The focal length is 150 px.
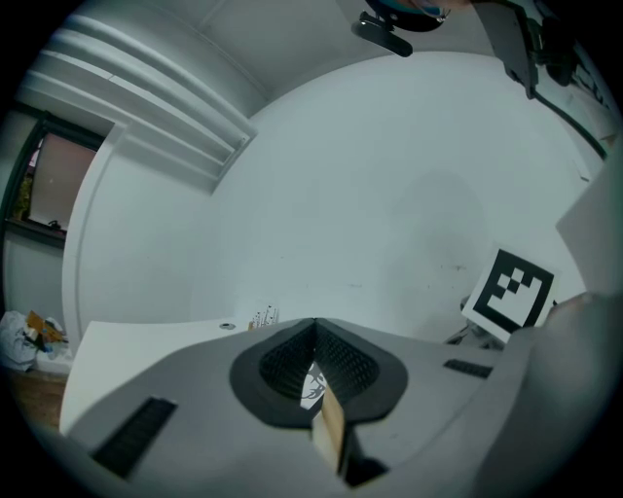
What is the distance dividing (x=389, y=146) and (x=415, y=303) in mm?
499

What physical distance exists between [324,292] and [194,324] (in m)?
0.53

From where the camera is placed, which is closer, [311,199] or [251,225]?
[311,199]

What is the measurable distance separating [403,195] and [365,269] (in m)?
0.24

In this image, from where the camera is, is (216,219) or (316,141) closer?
(316,141)

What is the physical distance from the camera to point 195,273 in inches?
39.50

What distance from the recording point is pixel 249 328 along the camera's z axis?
476 millimetres

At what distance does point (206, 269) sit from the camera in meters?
0.88

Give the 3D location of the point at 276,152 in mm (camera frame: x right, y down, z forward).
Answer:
(-203, -542, 733)

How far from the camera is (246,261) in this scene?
0.66m

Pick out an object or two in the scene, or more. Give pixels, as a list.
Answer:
- box wall (331, 429)

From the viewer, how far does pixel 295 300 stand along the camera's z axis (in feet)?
1.58

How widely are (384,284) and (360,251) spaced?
111mm

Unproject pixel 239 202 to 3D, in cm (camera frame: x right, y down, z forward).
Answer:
(-44.0, -27.1, 81.3)

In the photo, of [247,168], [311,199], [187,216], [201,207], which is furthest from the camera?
[201,207]

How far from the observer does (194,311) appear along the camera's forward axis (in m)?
0.91

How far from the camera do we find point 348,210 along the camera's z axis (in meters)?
0.45

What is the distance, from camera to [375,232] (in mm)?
394
